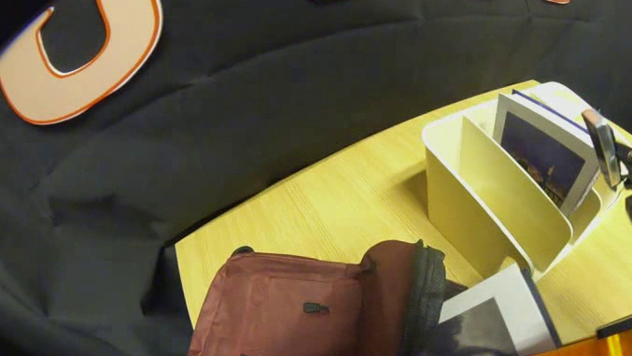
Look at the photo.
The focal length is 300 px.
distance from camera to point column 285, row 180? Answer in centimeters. approx. 61.8 centimeters
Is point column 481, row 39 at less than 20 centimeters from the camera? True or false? false
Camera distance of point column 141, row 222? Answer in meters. approx. 0.485 meters
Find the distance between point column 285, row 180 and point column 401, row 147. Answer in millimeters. approx. 254 millimeters
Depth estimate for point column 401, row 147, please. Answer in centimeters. approx. 60.0 centimeters
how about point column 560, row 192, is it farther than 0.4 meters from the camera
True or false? false
